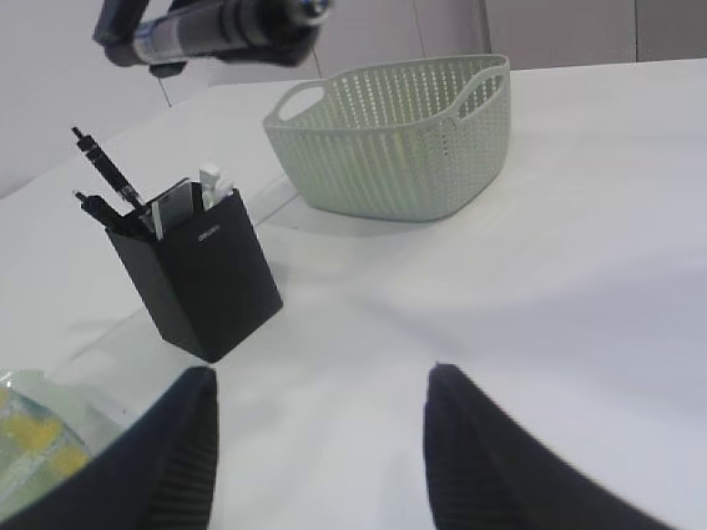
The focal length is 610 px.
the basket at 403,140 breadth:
210 millimeters.
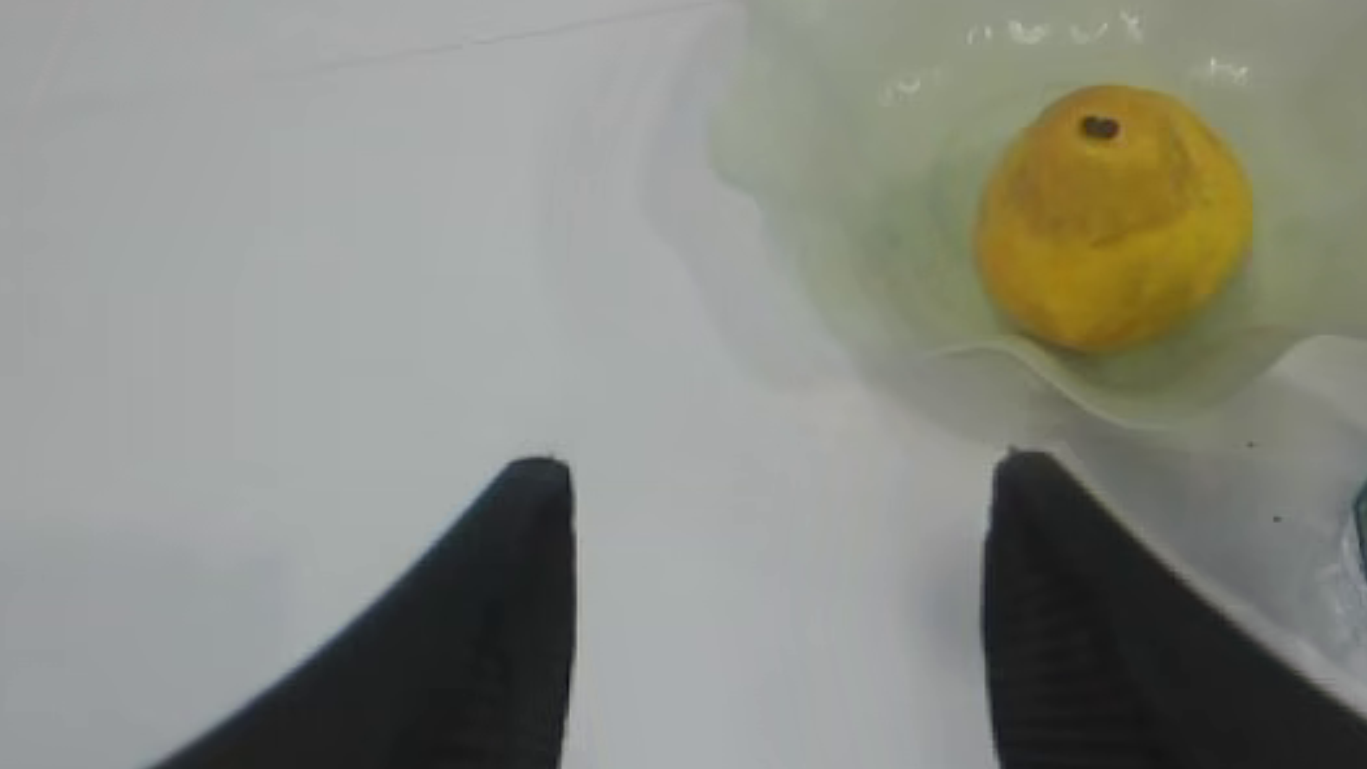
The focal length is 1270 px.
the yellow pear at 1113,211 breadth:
73 millimeters.
